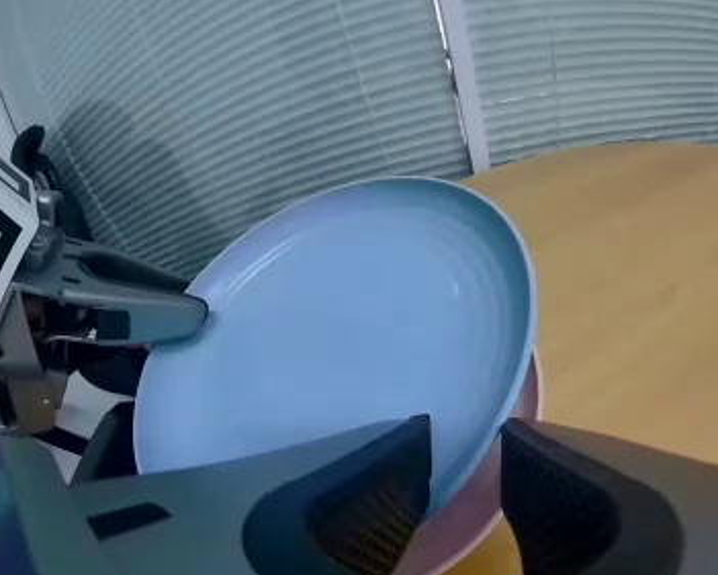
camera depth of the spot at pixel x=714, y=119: 13 in
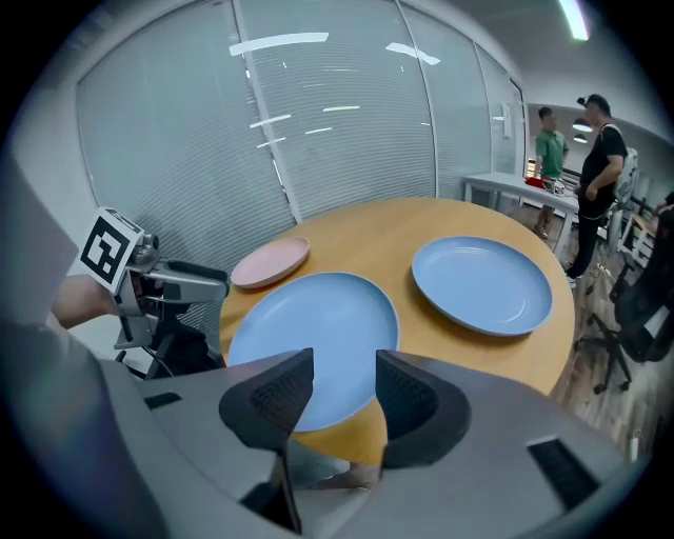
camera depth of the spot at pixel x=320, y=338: 10 in
